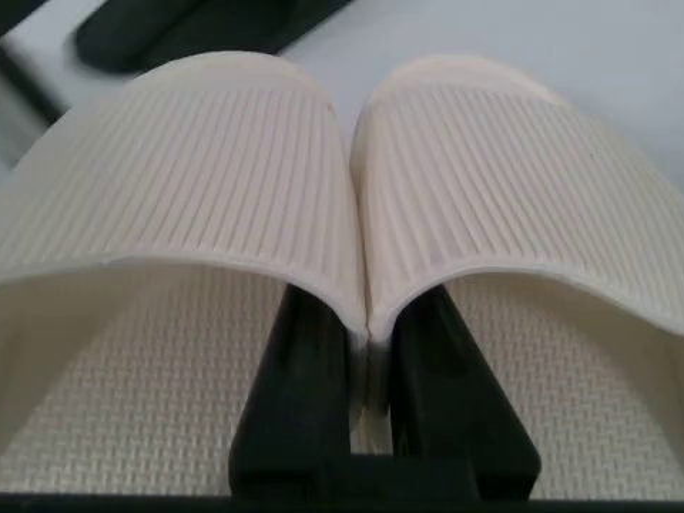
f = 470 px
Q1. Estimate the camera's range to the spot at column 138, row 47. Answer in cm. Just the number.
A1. 39.4

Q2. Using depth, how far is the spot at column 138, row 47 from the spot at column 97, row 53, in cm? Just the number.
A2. 4.0

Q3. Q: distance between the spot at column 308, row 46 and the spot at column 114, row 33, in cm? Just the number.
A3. 17.5

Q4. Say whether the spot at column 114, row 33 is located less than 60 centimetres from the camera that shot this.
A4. yes

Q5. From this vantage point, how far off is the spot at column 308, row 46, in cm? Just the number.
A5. 38.7

